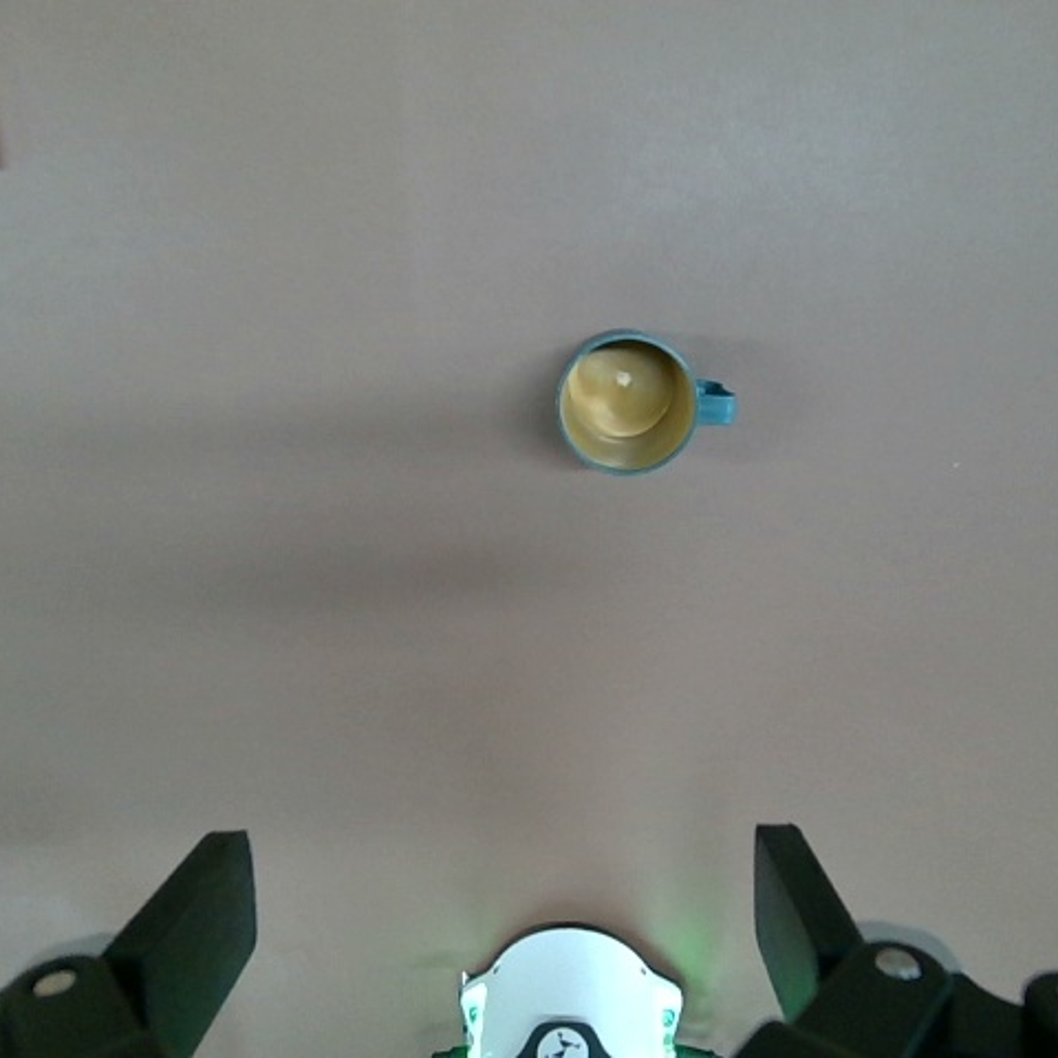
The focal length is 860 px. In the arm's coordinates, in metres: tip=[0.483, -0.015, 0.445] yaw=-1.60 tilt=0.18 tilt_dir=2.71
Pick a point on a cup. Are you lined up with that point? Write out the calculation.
Cup: pixel (631, 406)
Where the gripper would land: (582, 445)
Offset right in the image: about 0.032 m
Offset up in the image: about 0.022 m
Image right, in the arm's axes = (cos(yaw), sin(yaw)) = (cos(-1.60), sin(-1.60)) = (-0.029, -1.000)
Image up, in the arm's axes = (-sin(yaw), cos(yaw)) = (1.000, -0.029)
Move = offset right * image right + offset up * image up = 0.032 * (-0.029, -1.000) + 0.022 * (1.000, -0.029) = (0.021, -0.033) m
New position = tip + move = (0.483, -0.015) + (0.021, -0.033) = (0.504, -0.048) m
Distance to move = sqrt(0.021^2 + (-0.033)^2) = 0.039 m
Lined up (within 0.02 m)? 0.039 >= 0.02, so no
